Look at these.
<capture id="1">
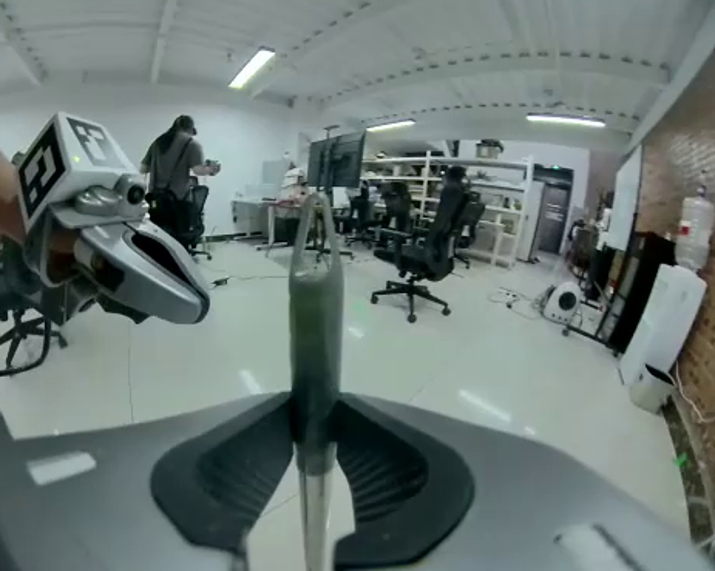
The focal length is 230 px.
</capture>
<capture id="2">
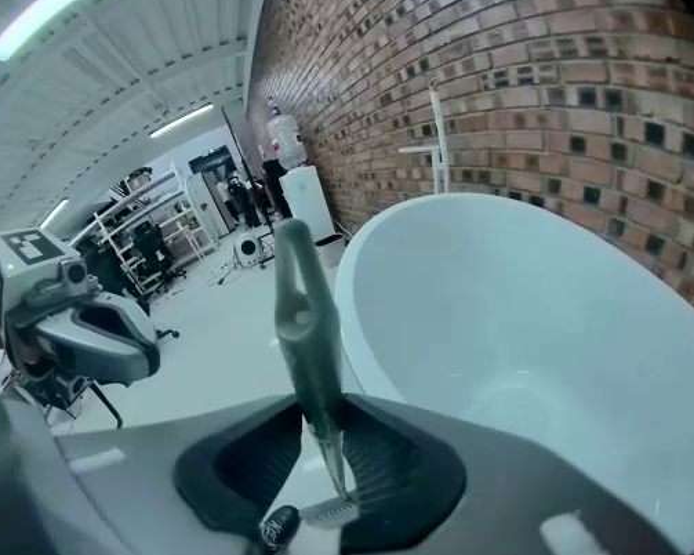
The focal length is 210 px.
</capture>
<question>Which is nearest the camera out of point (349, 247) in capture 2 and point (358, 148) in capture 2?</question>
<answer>point (349, 247) in capture 2</answer>
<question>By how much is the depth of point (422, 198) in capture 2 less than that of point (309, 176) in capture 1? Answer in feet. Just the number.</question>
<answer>8.4</answer>
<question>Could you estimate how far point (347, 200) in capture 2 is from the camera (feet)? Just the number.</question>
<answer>5.5</answer>
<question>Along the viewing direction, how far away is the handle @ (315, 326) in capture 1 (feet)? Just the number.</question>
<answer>0.3</answer>
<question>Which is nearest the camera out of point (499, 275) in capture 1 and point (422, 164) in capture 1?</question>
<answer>point (499, 275) in capture 1</answer>
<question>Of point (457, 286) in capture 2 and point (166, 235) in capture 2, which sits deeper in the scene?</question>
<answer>point (166, 235) in capture 2</answer>
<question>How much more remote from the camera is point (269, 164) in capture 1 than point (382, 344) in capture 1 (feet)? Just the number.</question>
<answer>7.3</answer>
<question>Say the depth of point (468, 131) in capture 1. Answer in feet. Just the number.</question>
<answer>13.7</answer>
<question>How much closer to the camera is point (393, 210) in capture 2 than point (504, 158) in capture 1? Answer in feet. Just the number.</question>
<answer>11.7</answer>
